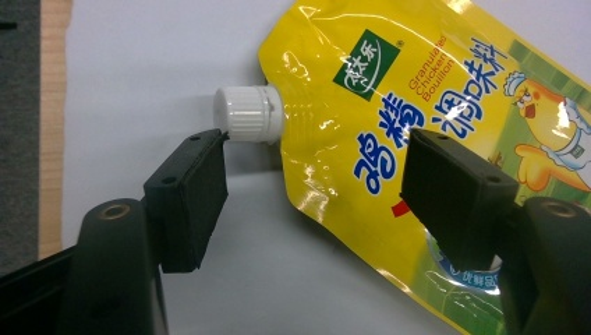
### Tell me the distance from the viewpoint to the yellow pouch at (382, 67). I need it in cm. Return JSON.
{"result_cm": 13.9}

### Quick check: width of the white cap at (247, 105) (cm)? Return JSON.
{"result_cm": 2.5}

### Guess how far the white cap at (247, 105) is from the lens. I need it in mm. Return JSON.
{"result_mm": 106}

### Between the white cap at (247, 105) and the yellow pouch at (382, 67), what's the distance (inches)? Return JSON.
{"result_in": 2.7}

